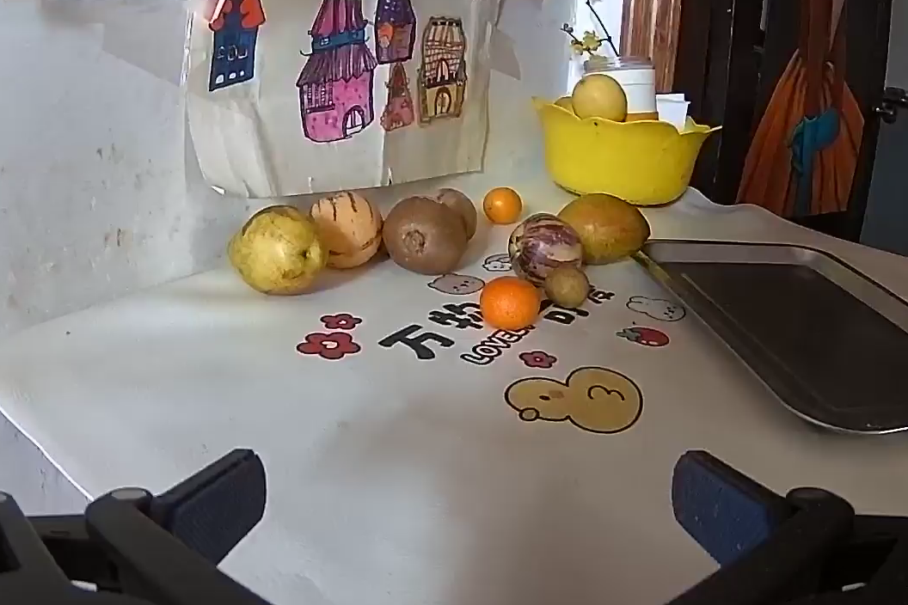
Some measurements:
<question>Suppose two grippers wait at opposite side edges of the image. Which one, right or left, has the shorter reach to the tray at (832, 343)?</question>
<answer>Right</answer>
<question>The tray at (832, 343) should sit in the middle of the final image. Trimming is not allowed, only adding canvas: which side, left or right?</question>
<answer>Right</answer>
